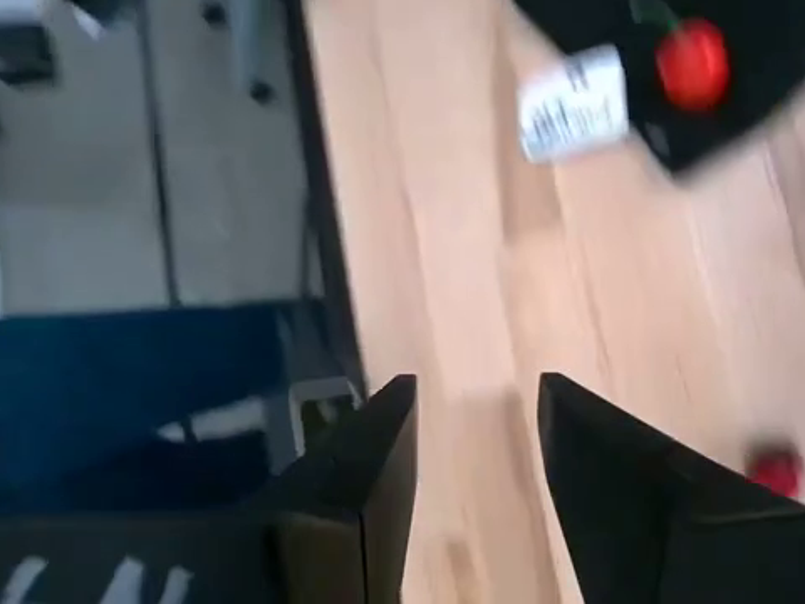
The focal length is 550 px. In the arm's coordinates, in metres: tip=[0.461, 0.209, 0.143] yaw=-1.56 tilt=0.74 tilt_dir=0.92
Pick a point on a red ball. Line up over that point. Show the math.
Red ball: at (693, 62)
Going straight down, the gripper lands at: (661, 369)
Gap right in the image ≈ 0.021 m
Gap up in the image ≈ 0.116 m
Image right, in the arm's axes = (cos(yaw), sin(yaw)) = (cos(-1.56), sin(-1.56)) = (0.011, -1.000)
Image up, in the arm's axes = (-sin(yaw), cos(yaw)) = (1.000, 0.011)
Move = gap right × image right + gap up × image up = 0.021 × (0.011, -1.000) + 0.116 × (1.000, 0.011) = (0.116, -0.020) m
Target = tip + move = (0.461, 0.209) + (0.116, -0.020) = (0.577, 0.189) m
Length of the move = √(0.116² + (-0.020)²) = 0.118 m
Lined up before moving (within 0.02 m)? 0.118 ≥ 0.02, so no
